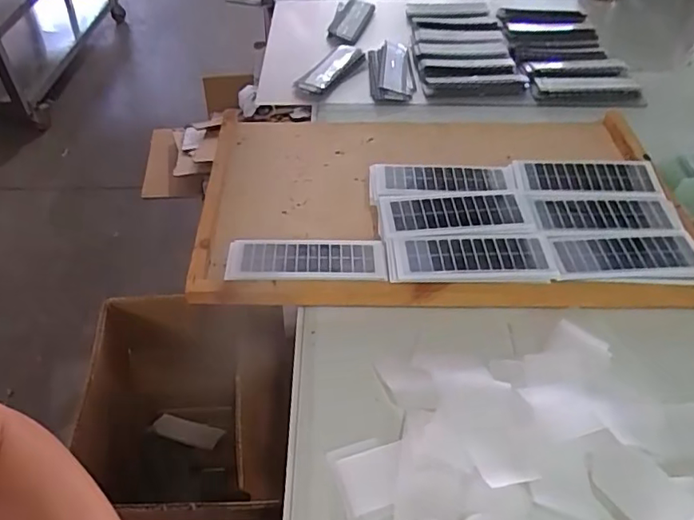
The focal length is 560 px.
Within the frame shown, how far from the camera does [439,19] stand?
97.1cm

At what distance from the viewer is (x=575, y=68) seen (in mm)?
854

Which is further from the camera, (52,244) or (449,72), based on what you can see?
(52,244)

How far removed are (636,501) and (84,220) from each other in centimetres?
169.8

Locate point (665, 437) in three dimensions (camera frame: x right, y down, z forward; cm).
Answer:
(24.3, 13.6, 44.7)

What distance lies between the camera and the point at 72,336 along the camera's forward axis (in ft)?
4.866

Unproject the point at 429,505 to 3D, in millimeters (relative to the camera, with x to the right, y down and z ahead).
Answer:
(57, 170, 393)

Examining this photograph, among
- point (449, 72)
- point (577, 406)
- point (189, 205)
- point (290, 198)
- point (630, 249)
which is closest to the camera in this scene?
point (577, 406)

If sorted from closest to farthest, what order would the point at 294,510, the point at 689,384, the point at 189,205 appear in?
the point at 294,510 → the point at 689,384 → the point at 189,205

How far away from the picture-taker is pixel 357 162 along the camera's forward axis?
0.676 metres

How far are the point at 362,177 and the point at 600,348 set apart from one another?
1.025ft

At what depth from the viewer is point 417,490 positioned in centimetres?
40.4

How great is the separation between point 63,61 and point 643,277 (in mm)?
2481

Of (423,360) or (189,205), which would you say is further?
(189,205)

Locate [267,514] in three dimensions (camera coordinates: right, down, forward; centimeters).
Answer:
(-9.9, 31.3, 68.5)

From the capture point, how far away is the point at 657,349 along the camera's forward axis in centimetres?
51.2

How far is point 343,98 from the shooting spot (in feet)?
2.540

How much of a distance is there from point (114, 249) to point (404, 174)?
1.259 metres

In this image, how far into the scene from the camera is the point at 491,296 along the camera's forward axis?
1.732 feet

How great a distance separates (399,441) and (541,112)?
532 millimetres

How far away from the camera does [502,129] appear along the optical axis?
73.9cm

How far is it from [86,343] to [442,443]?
130.2 cm

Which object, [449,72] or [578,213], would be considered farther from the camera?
[449,72]
